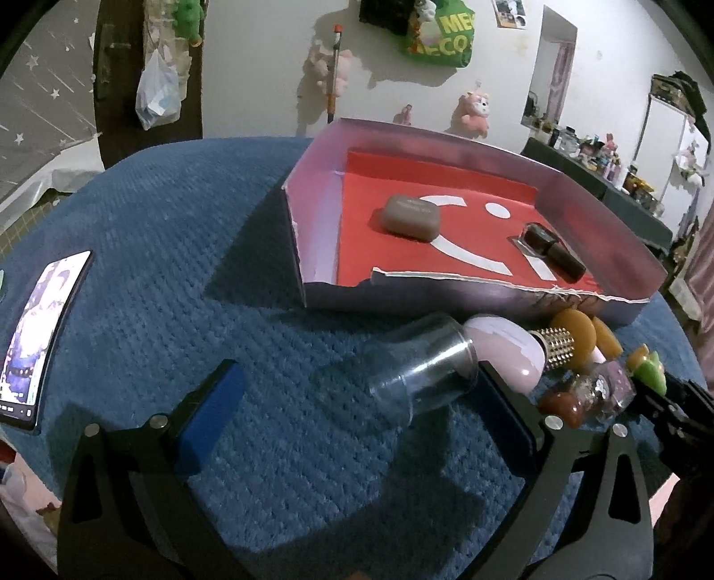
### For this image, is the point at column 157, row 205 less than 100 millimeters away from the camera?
Nope

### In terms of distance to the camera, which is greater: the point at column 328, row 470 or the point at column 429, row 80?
The point at column 429, row 80

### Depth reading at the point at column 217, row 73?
Approximately 951 millimeters

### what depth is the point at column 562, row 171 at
Approximately 1021 millimeters

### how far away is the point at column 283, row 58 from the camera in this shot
Approximately 958 millimeters

